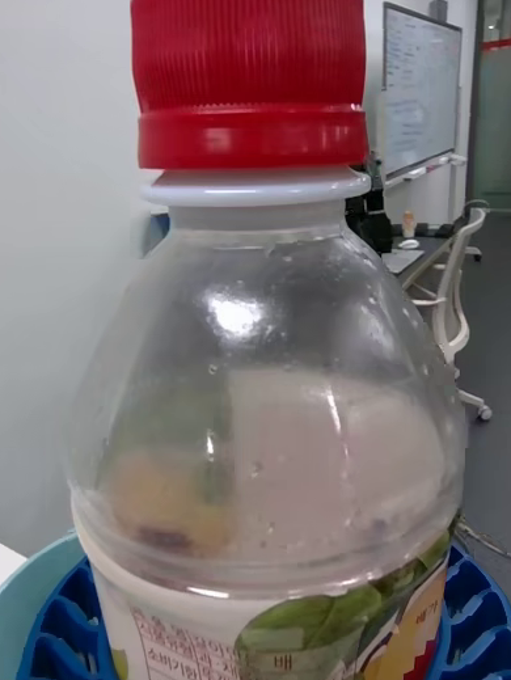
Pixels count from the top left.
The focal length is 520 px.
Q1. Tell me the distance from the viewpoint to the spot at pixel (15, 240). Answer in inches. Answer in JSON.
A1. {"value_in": 59.4}

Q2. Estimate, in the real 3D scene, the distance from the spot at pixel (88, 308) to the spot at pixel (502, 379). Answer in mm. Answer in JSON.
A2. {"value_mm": 2104}

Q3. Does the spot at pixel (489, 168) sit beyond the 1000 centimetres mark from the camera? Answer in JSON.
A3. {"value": false}

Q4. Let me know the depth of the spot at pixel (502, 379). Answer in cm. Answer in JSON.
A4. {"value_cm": 266.6}

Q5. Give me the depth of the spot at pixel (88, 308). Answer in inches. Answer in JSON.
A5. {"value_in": 69.2}

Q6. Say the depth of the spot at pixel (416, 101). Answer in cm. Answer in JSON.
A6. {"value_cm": 338.6}

